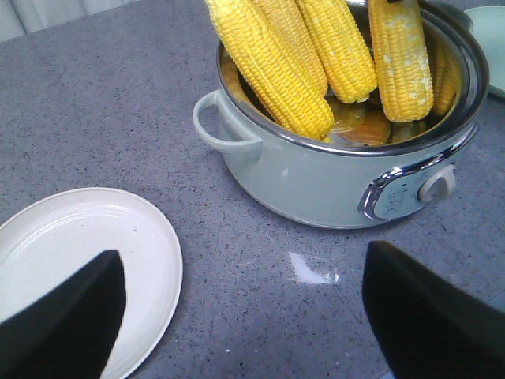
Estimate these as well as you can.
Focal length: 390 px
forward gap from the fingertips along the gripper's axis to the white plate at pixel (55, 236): 245 millimetres.
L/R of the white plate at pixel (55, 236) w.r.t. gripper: Left.
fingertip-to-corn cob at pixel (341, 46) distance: 334 millimetres.
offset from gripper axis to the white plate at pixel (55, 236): Left by 186 millimetres; down by 133 millimetres.
